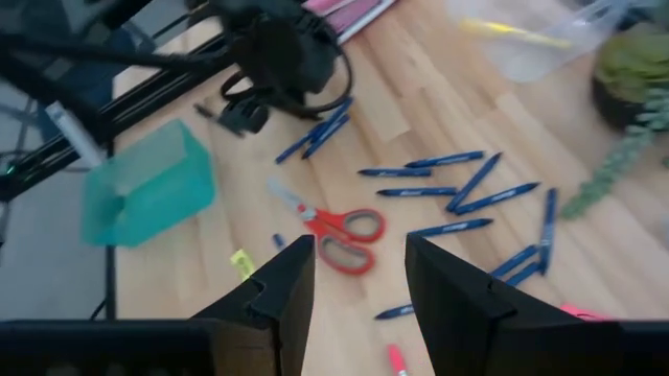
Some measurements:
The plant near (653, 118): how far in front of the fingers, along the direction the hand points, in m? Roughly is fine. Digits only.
0.19
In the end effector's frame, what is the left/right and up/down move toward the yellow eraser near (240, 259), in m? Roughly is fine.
left: 0.12, down: 0.17
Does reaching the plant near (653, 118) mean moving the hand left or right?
right
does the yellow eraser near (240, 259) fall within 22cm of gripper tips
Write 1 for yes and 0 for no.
0
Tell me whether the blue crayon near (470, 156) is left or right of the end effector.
right
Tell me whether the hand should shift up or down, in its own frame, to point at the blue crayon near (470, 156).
down
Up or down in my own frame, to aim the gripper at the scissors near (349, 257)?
down
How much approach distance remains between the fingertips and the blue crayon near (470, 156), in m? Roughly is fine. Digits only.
0.27
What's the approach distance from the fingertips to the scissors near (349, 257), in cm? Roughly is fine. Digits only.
23
